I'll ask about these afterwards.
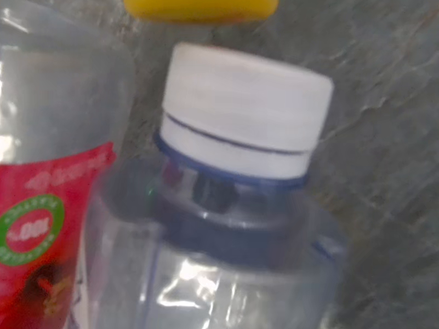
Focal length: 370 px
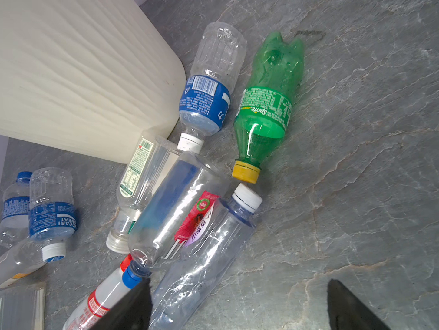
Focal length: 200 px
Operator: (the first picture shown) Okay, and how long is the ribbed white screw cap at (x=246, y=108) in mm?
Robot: 30 millimeters.
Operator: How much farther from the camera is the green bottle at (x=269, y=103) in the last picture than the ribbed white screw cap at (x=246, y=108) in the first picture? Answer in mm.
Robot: 151 millimeters.
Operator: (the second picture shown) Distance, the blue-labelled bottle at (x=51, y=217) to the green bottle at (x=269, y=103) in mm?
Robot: 409 millimeters.
